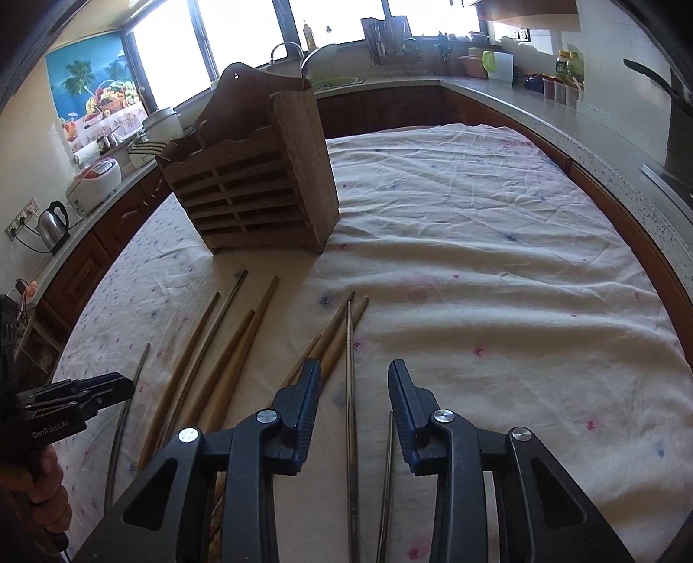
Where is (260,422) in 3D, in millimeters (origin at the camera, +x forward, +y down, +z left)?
(75, 40, 29)

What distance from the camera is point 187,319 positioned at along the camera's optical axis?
0.698 ft

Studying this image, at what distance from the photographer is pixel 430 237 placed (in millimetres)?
218

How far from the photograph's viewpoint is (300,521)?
10.1 cm

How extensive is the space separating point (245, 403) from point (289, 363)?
1.59 inches

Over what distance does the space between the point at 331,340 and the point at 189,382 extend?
11.5 centimetres

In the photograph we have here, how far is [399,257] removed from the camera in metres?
0.209

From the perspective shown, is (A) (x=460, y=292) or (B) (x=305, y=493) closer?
(B) (x=305, y=493)

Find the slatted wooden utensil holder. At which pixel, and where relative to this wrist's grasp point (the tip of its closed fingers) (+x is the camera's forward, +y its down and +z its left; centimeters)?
(260, 195), offset (7.0, -12.0, 7.6)

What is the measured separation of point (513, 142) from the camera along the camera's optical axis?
0.346 meters

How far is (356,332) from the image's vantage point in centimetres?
17.3

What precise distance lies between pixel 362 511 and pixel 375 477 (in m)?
0.020

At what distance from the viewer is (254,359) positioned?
173mm

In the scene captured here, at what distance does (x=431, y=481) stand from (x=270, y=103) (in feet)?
0.788

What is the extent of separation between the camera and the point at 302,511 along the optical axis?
10.4 cm

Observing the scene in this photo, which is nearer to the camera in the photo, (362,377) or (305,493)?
(305,493)

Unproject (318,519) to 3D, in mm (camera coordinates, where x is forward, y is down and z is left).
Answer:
(101, 114, 17)

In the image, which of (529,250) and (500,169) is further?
(500,169)
